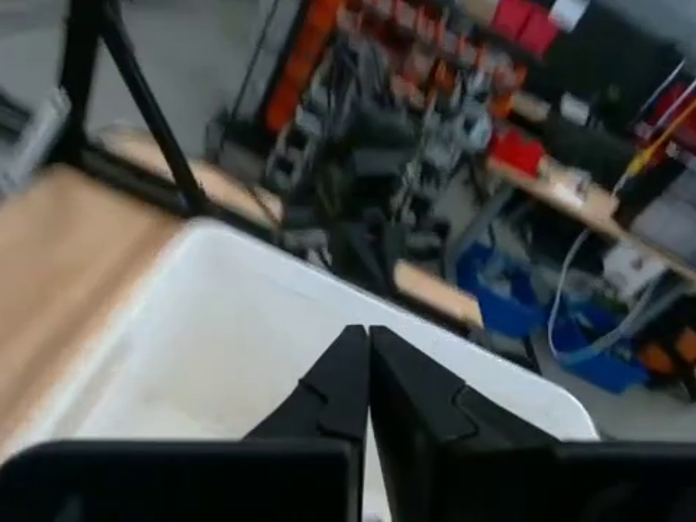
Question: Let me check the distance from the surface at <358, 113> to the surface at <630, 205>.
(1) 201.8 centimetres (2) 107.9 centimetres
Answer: 1

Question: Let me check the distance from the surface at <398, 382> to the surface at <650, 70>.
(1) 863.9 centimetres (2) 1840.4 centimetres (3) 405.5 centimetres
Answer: 3

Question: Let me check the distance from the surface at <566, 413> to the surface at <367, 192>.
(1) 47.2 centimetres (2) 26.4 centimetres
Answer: 2

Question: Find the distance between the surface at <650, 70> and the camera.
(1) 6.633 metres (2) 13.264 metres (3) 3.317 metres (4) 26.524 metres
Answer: 3

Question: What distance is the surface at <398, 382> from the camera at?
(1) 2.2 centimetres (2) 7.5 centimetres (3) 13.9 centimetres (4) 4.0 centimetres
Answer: 2

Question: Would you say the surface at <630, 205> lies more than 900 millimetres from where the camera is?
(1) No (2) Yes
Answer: 2

